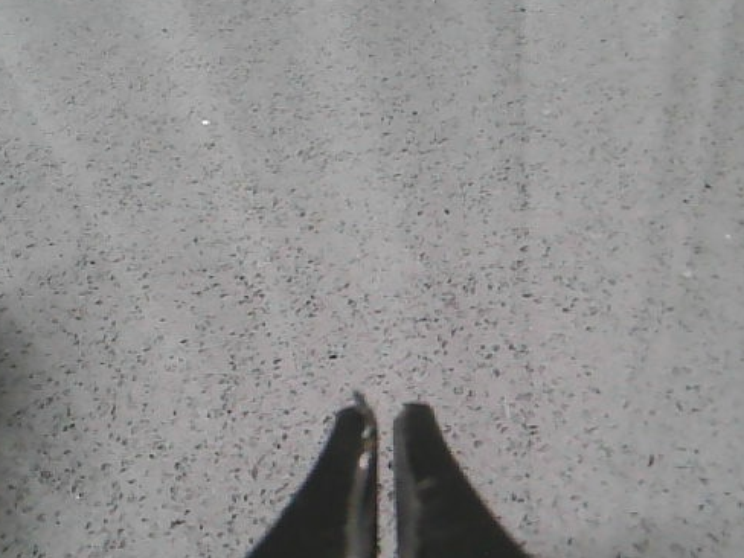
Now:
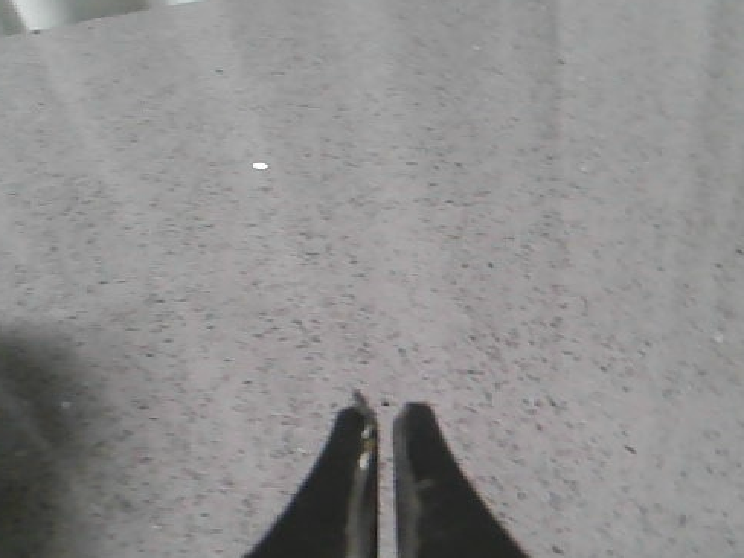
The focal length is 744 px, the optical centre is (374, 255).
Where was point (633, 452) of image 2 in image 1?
[598, 394]
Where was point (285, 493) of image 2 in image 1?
[222, 456]
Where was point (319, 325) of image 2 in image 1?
[263, 280]
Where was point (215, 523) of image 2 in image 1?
[143, 489]
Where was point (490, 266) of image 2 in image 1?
[446, 212]
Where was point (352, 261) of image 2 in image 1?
[301, 213]
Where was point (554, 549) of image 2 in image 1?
[513, 498]
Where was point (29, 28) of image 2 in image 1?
out of view
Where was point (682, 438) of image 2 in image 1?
[650, 378]
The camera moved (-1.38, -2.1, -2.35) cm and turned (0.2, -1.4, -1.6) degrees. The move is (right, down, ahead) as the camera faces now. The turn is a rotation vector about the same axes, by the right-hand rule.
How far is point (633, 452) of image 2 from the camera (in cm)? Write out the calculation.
Same point in image 1: (598, 394)
Lens distortion: small
Without the rotation = (598, 394) rotated by (-0.2, 1.4, 1.6) degrees = (614, 404)
Shift in y = 404 - 452 = -48 px
Pixels from centre = 404 - 255 = 149 px
Depth = (focal length * move down - pixels from centre * move ahead) / shift = (744 * (-2.1) - 149 * (-2.35)) / (-48) = (-1562.4 - (-350.15)) / (-48) = -1212.25 / (-48) = 25.3 cm
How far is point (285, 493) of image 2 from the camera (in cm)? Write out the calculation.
Same point in image 1: (222, 456)
Lens distortion: small
Without the rotation = (222, 456) rotated by (-0.2, 1.4, 1.6) degrees = (235, 454)
Shift in x = 235 - 285 = -50 px
Pixels from centre = 235 - 374 = -139 px
Depth = (focal length * move right - pixels from centre * move ahead) / shift = (744 * (-1.38) - (-139) * (-2.35)) / (-50) = (-1026.72 - 326.65) / (-50) = -1353.37 / (-50) = 27.1 cm
